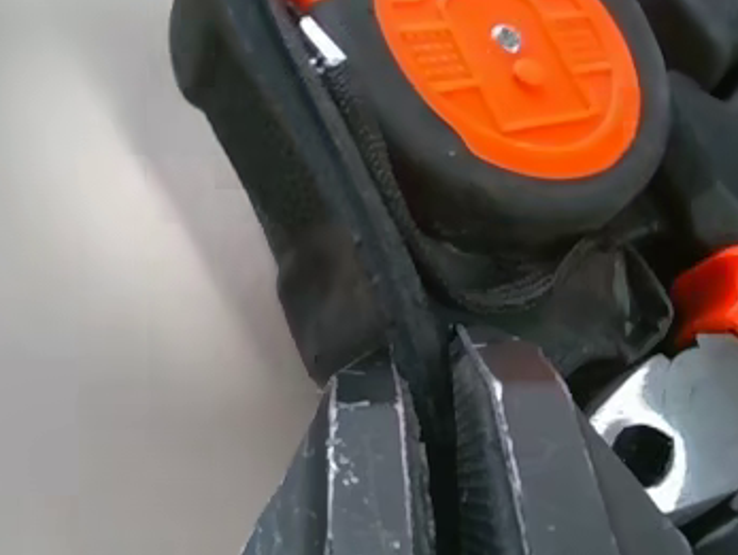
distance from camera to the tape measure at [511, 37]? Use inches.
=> ~5 inches
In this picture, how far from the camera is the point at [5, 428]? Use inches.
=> ~5 inches
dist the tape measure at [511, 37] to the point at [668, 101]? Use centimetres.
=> ~3 centimetres
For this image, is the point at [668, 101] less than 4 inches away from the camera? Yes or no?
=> no
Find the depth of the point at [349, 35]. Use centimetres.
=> ~9 centimetres
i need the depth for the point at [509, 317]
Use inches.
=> ~4 inches
